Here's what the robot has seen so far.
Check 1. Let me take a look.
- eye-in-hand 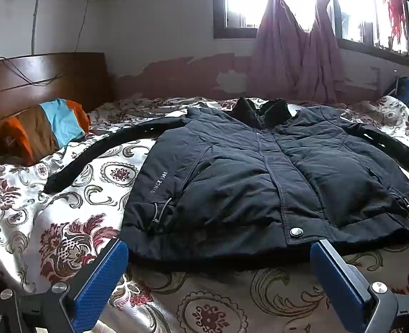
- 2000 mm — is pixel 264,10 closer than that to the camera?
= Yes
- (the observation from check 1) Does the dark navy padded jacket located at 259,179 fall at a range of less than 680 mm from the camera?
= Yes
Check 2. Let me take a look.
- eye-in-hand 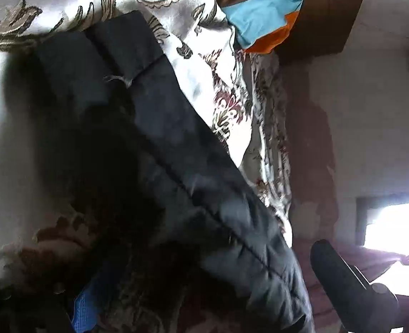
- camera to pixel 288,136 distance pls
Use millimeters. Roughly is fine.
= 1156
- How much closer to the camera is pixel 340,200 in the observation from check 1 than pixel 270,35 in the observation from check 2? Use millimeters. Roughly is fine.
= 291
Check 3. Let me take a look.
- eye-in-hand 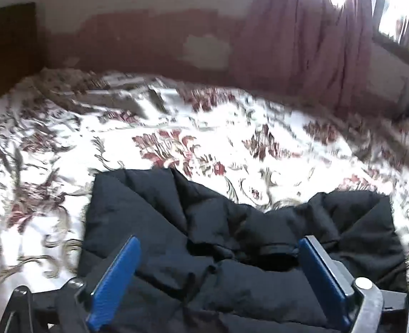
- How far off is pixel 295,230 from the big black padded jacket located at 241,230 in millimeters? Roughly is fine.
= 81
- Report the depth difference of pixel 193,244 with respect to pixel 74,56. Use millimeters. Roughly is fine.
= -654
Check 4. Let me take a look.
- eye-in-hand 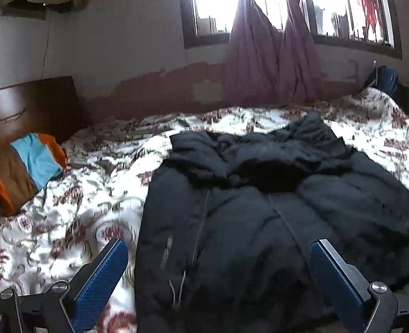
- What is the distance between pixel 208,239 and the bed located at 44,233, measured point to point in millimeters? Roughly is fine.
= 474
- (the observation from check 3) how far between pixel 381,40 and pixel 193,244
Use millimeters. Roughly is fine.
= 1229
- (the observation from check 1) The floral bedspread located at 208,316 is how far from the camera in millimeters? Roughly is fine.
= 203
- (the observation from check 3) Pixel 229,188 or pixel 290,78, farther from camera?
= pixel 290,78
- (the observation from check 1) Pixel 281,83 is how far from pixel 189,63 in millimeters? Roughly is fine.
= 651
